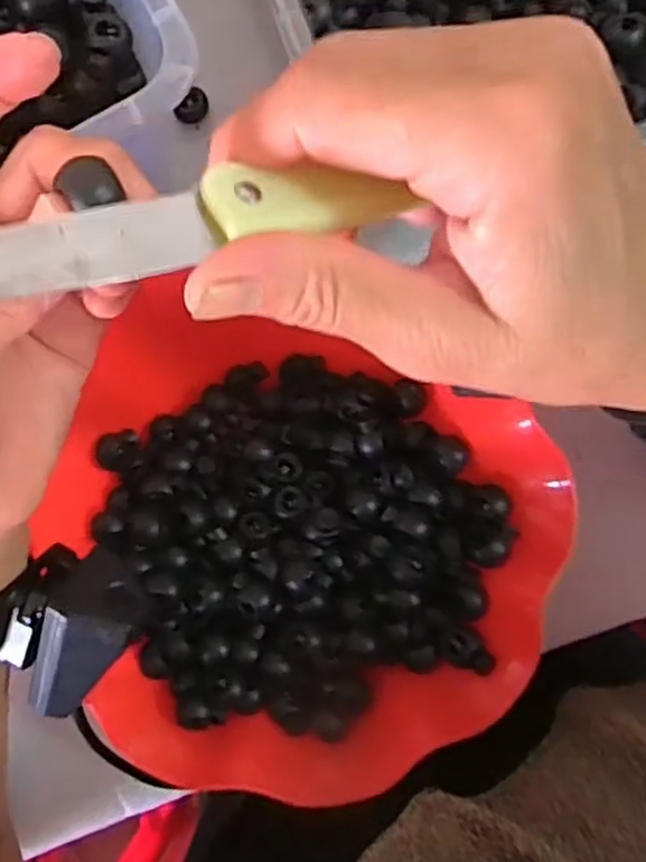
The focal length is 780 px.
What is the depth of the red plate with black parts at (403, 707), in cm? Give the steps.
Opposite edges: (49, 480), (538, 663)
Actual size ≈ 23.4 cm
Size in pixels = √((538 − 49)² + (663 − 480)²) = 522 px
Distance from the camera = focal length × actual size ÷ size in pixels = 780 × 23.4 ÷ 522 = 35.0 cm
